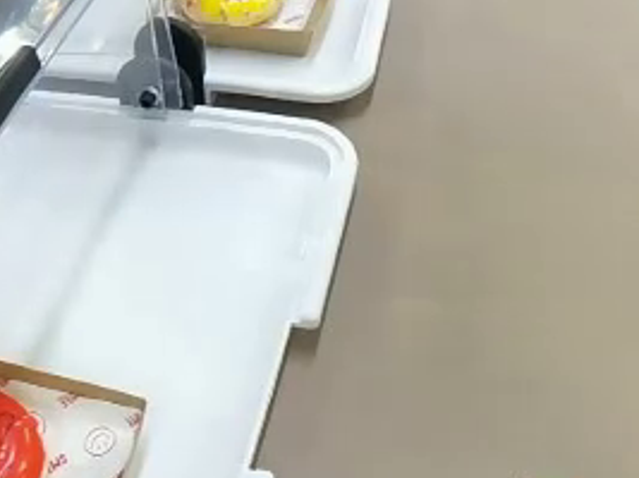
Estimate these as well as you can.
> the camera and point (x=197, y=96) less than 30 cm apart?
No
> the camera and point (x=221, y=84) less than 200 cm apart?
Yes
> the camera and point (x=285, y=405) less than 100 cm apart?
Yes
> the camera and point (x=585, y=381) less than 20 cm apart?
No
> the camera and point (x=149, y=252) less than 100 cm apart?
Yes
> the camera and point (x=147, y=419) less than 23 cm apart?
No
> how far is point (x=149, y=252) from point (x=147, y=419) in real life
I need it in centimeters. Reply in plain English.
A straight line from point (x=147, y=419) to point (x=149, y=252) would be 12.7 cm long.
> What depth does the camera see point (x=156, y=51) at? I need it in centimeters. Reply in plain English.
The depth of point (x=156, y=51) is 58.0 cm.
